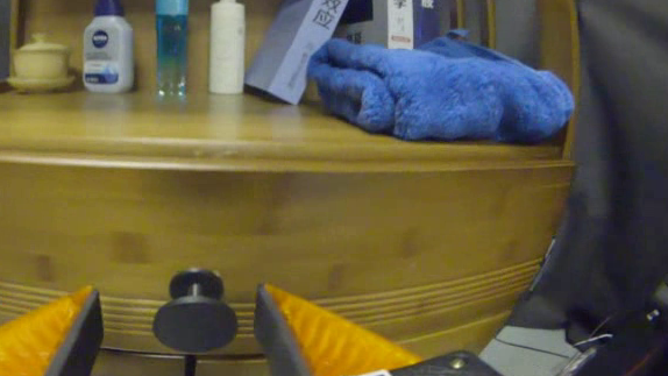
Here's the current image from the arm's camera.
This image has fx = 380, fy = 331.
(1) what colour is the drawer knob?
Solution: black
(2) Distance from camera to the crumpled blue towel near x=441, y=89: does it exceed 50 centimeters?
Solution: no
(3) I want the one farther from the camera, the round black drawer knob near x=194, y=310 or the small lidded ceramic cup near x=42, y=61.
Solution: small lidded ceramic cup
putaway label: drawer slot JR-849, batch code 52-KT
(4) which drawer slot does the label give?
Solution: the label gives drawer slot JR-849.
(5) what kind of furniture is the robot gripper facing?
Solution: a curved wooden cabinet with a drawer
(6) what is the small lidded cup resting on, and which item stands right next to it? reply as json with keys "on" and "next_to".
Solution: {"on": "wooden cabinet top", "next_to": "nivea bottle"}
